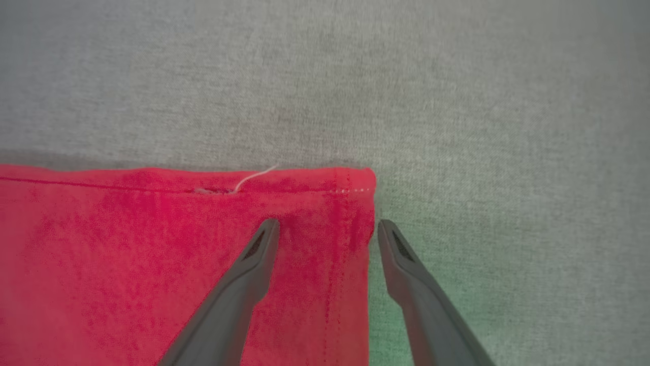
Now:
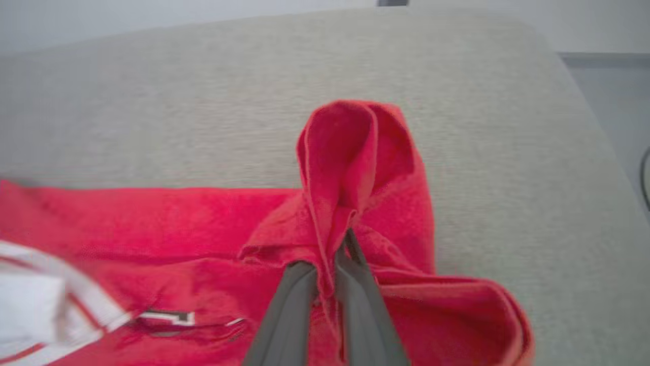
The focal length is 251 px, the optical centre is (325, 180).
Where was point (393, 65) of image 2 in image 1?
[574, 150]
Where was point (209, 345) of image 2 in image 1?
out of view
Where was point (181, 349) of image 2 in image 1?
out of view
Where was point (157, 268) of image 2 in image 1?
out of view
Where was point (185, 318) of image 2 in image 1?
out of view
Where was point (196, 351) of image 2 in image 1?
out of view
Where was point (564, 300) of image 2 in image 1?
out of view
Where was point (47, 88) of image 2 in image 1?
out of view
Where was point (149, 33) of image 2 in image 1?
out of view
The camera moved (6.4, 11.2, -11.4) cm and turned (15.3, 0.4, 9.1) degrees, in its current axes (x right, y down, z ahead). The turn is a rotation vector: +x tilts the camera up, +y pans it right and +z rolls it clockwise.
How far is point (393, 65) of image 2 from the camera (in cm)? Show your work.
Match in image 1: (574, 150)
Lens distortion: too large to triangulate
Depth by eye ~ 24.8 cm
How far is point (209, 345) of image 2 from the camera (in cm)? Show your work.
Match in image 1: out of view, so can't triangulate
Depth by eye ~ 13.4 cm
